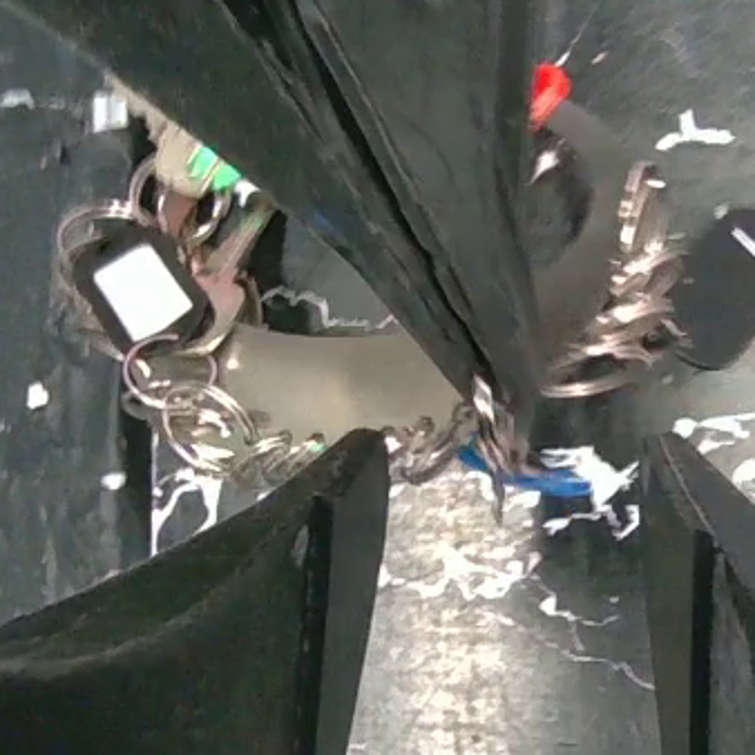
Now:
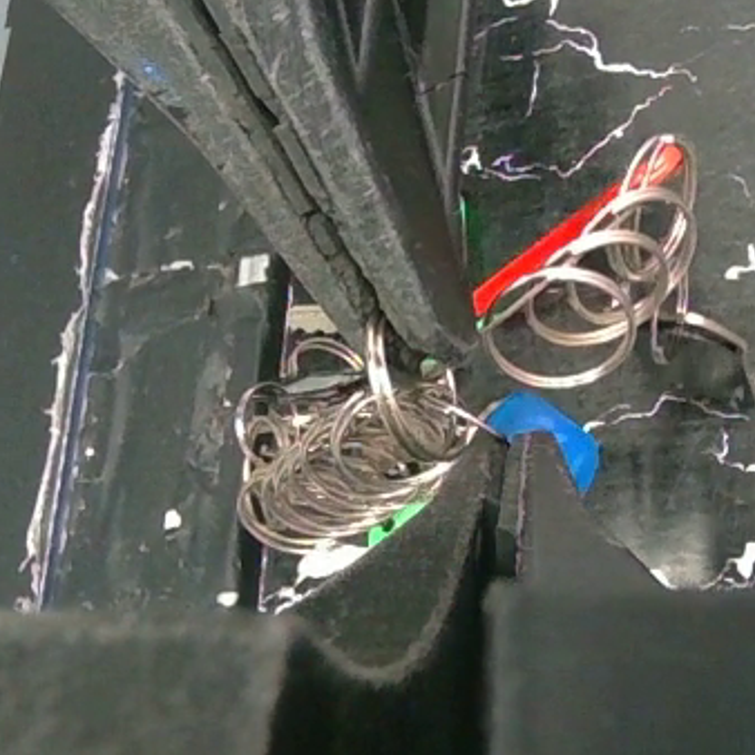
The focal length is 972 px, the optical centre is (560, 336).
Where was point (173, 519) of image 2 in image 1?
[38, 395]
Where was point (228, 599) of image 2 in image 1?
[115, 482]
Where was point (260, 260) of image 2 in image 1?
[117, 100]
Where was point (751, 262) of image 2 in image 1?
[685, 132]
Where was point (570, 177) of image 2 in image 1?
hidden
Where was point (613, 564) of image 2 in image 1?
moved
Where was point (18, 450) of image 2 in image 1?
out of view
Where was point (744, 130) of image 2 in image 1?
out of view
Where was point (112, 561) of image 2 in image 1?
out of view
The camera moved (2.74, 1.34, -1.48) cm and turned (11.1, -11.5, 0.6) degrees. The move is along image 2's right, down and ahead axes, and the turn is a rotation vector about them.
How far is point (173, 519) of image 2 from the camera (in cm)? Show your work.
In image 1: (38, 395)
Lens distortion: small
Corrected for the turn = (38, 395) rotated by (-11.1, 11.5, -0.6) degrees = (258, 581)
Disparity in x = 258 - 173 = 85 px
Pixels from centre = 258 - 560 = -302 px
Depth = (focal length * move right - pixels from centre * move ahead) / disparity = (972 * 2.74 - (-302) * (-1.48)) / 85 = (2663.28 - 446.96) / 85 = 2216.32 / 85 = 26.1 cm
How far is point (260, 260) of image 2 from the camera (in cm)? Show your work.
In image 1: (117, 100)
Lens distortion: small
Corrected for the turn = (117, 100) rotated by (-11.1, 11.5, -0.6) degrees = (343, 305)
Disparity in x = 343 - 260 = 83 px
Pixels from centre = 343 - 560 = -217 px
Depth = (focal length * move right - pixels from centre * move ahead) / disparity = (972 * 2.74 - (-217) * (-1.48)) / 83 = (2663.28 - 321.16) / 83 = 2342.12 / 83 = 28.2 cm
